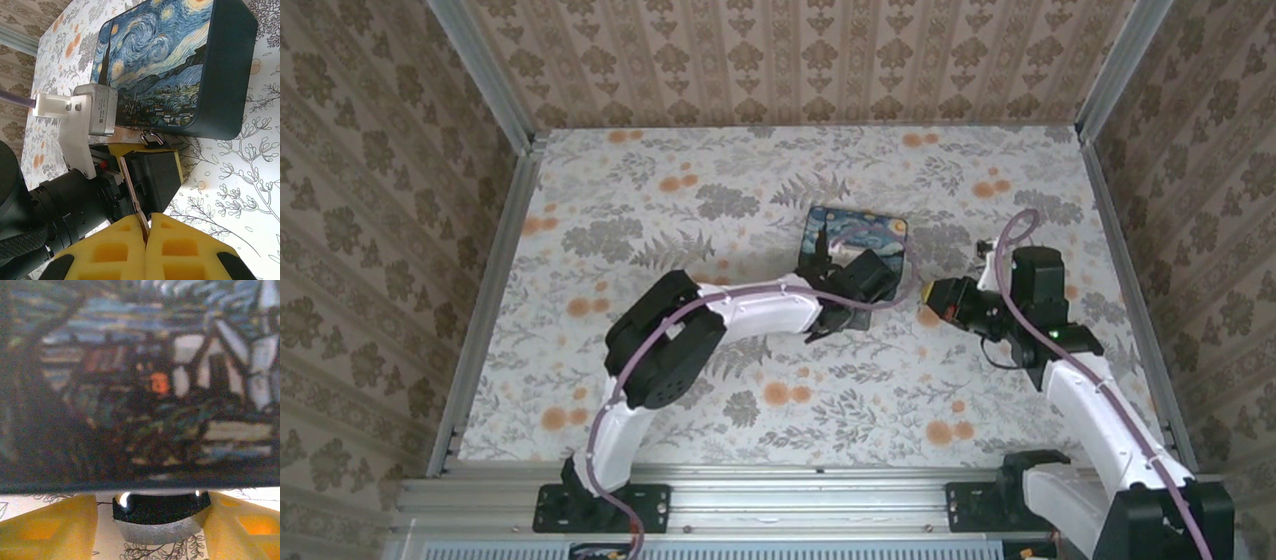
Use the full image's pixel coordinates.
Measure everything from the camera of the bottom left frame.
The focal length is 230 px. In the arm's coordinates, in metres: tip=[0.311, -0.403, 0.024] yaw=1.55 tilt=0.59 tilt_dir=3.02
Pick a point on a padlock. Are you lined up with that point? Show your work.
Padlock: pixel (160, 515)
Spot straight below the gripper: (149, 502)
Offset right in the picture ≈ 0.002 m
Offset up in the picture ≈ 0.001 m
Picture right, in the arm's axes = (cos(yaw), sin(yaw)) = (cos(1.55), sin(1.55)) = (0.021, 1.000)
Picture up, in the arm's axes = (-sin(yaw), cos(yaw)) = (-1.000, 0.021)
Move = offset right × picture right + offset up × picture up = 0.002 × (0.021, 1.000) + 0.001 × (-1.000, 0.021) = (-0.001, 0.002) m
Target = tip + move = (0.311, -0.403) + (-0.001, 0.002) = (0.310, -0.401) m
Length of the move = √((-0.001)² + 0.002²) = 0.002 m
Lined up (within 0.02 m)? 0.002 < 0.02, so yes
